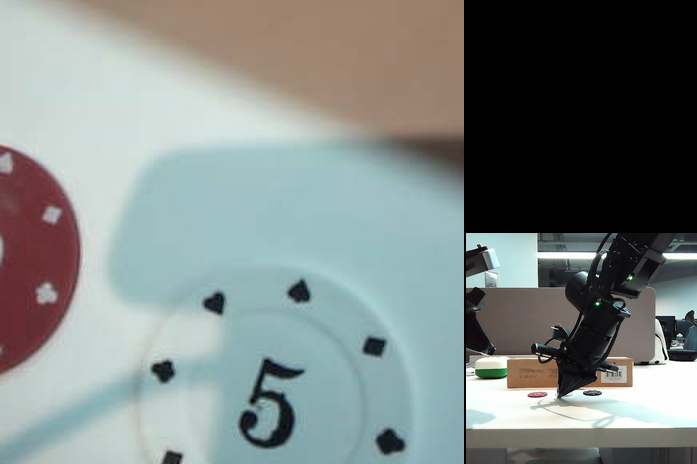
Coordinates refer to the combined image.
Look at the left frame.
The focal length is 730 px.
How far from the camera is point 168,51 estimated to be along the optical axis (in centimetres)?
11.5

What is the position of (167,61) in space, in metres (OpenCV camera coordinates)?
(-0.010, -0.027, 0.115)

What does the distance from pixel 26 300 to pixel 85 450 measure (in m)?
0.025

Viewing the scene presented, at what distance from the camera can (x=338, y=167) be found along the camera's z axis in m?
0.108

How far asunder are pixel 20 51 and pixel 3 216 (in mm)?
28

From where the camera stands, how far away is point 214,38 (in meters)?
0.114

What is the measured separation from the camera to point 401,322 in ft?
0.339

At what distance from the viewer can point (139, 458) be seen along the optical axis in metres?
0.108

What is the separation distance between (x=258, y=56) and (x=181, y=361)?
4.8cm

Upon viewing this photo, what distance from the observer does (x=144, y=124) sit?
0.114m

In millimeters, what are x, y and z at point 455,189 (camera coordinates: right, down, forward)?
(31, -6, 104)

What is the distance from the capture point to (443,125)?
10.5 centimetres

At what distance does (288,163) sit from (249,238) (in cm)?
1.3

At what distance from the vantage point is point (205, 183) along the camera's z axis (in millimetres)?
111
